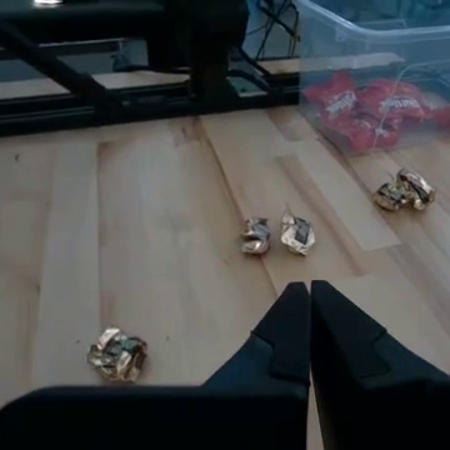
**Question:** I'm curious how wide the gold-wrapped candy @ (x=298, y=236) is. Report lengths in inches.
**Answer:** 1.3 in.

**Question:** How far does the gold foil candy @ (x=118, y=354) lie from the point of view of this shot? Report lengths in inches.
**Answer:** 10.6 in.

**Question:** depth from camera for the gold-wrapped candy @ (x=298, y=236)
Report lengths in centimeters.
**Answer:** 36.1 cm.

